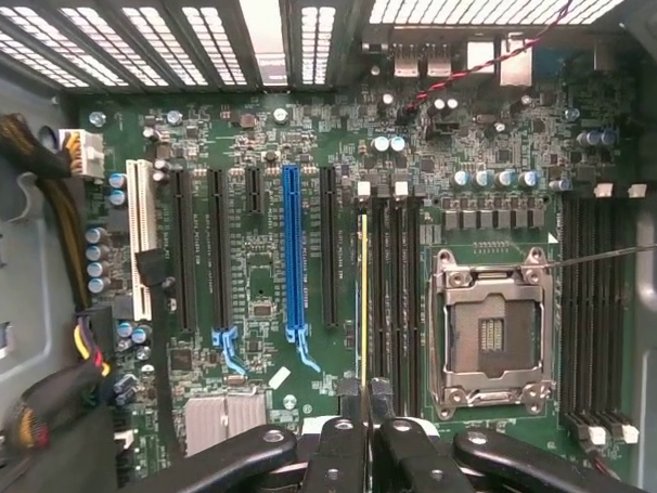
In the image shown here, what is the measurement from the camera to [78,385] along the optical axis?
0.604 feet

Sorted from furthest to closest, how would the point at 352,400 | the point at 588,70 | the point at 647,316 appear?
1. the point at 647,316
2. the point at 588,70
3. the point at 352,400

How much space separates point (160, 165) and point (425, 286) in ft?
0.530

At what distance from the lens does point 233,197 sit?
0.792 ft

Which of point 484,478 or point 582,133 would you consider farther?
point 582,133

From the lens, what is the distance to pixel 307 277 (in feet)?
0.807

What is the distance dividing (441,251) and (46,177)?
20.1 cm

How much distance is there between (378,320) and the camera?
247 millimetres

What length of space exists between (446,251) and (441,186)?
3.8cm

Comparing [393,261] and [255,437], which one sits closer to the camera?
[255,437]

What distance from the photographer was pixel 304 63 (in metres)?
0.198

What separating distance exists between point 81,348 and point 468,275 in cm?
20.9

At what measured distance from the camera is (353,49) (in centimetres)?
22.1

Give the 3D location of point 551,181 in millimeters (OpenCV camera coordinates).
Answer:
(132, -39, 250)

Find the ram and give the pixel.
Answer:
(363, 297)

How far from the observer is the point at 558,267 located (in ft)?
0.833

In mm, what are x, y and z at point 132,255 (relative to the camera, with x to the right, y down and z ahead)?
(-103, 5, 226)

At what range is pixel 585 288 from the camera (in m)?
0.250
